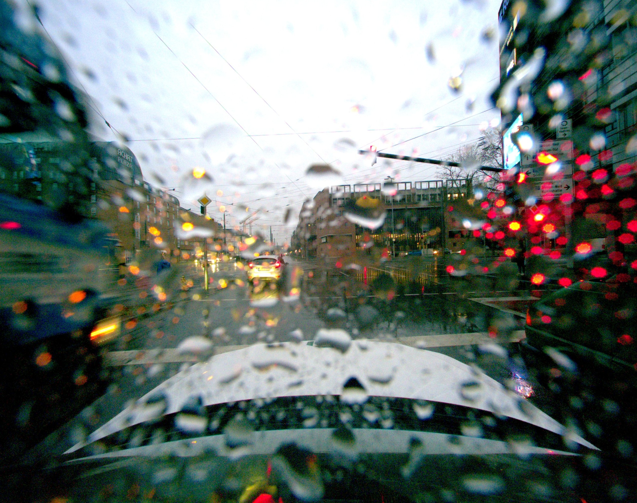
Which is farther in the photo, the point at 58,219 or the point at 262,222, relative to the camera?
the point at 262,222

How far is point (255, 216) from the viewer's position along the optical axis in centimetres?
1140

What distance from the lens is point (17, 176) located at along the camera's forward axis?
4.78 feet

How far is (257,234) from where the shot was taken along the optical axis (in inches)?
435

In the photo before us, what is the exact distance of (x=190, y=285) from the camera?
10.7m

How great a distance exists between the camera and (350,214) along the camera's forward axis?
218 ft

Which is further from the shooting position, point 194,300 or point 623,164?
point 623,164

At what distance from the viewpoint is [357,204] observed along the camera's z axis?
66.5 metres

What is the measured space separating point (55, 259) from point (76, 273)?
0.16 m

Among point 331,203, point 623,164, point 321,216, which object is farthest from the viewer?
point 321,216

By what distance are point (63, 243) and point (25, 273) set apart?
272 millimetres

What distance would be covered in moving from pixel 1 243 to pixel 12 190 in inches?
12.1

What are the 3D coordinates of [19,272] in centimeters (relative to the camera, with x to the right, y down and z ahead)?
(-180, 13, 141)

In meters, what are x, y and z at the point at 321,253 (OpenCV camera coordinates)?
(-0.41, 1.06, 73.46)

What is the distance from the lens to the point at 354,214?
218 feet

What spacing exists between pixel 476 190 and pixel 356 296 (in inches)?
406

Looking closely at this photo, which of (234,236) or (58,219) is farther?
(234,236)

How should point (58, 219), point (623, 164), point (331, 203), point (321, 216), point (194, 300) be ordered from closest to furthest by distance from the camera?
point (58, 219)
point (194, 300)
point (623, 164)
point (331, 203)
point (321, 216)

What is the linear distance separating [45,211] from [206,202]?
988 cm

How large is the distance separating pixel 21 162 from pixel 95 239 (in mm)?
565

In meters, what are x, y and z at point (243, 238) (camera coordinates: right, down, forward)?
(-3.74, -0.56, 11.23)

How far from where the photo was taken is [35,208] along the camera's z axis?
4.75 feet

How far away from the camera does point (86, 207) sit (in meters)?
1.62
